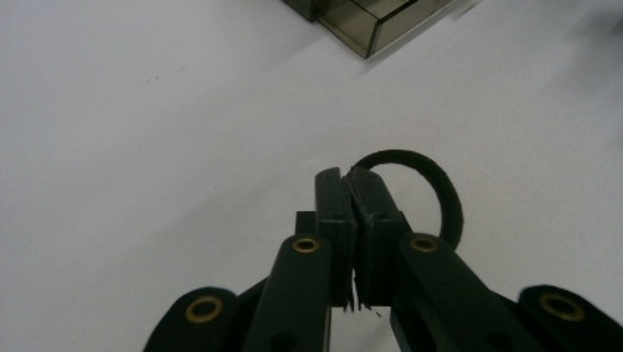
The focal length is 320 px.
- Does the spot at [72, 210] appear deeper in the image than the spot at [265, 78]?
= No.
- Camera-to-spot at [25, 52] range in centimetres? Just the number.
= 21.3
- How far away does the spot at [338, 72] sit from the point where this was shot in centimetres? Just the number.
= 22.4
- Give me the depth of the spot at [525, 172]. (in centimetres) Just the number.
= 19.7
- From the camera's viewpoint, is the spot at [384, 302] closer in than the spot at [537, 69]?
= Yes.
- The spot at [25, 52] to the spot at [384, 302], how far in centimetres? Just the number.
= 27.4
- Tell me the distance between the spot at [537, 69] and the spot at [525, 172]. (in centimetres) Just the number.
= 9.7
